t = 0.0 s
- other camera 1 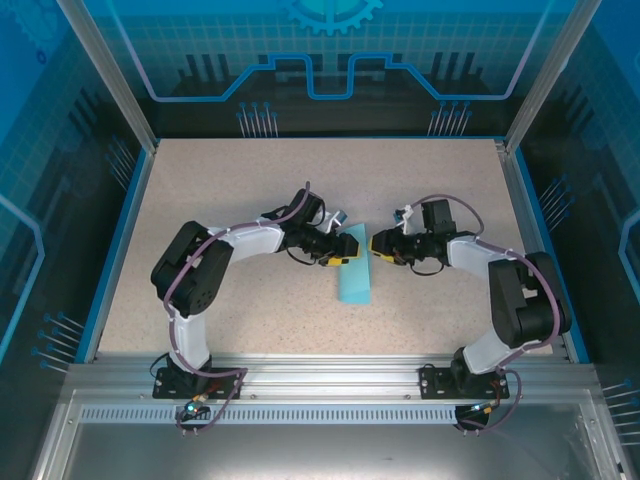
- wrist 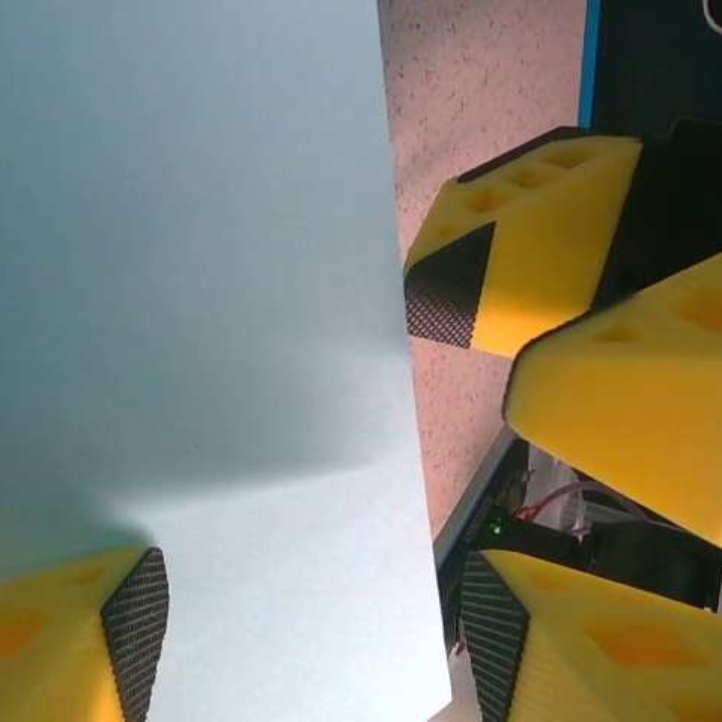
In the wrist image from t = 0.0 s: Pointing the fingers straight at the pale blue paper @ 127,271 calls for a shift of 1 in to the left and 2 in up.
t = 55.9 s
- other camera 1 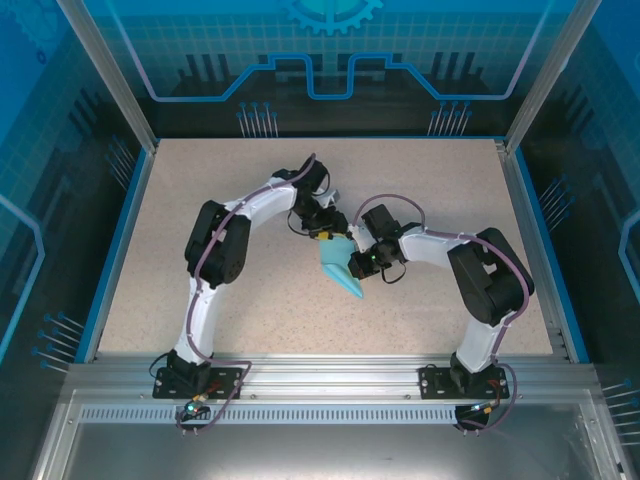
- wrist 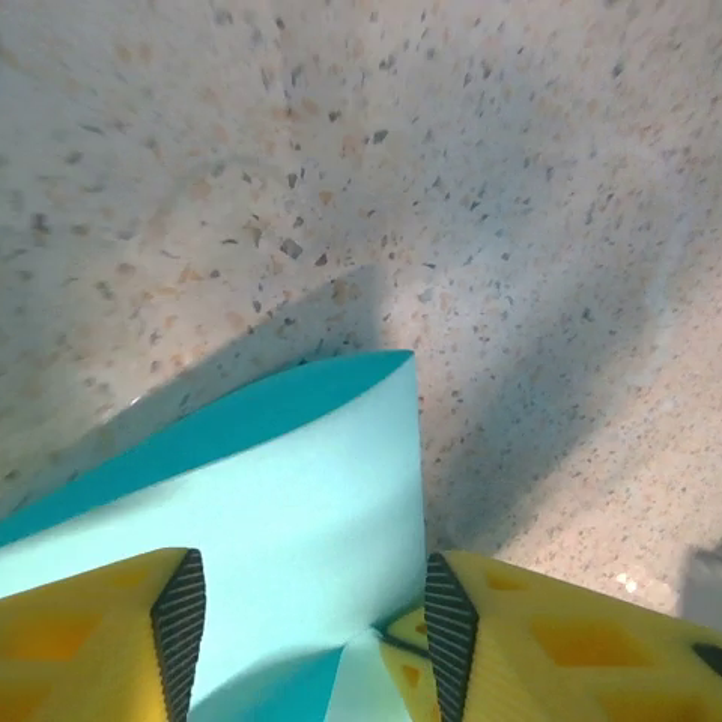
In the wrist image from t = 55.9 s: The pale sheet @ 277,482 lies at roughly 5 in from the camera.
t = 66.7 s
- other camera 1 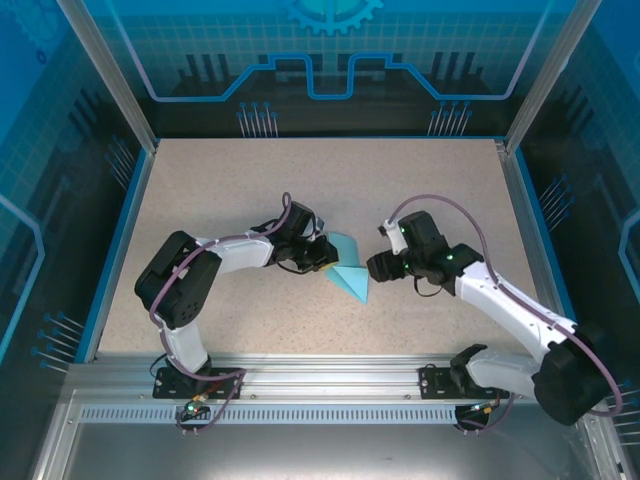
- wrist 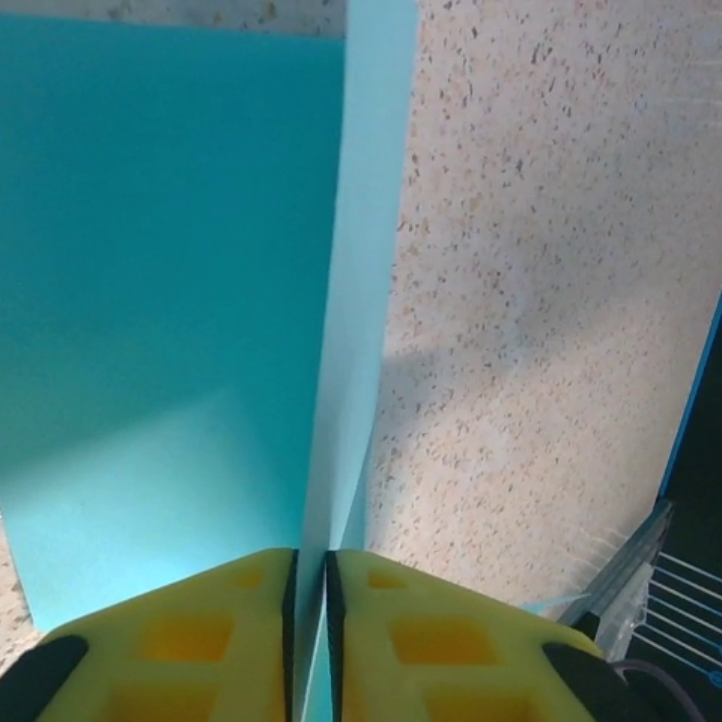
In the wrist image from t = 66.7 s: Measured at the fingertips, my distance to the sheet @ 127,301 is 2 in.
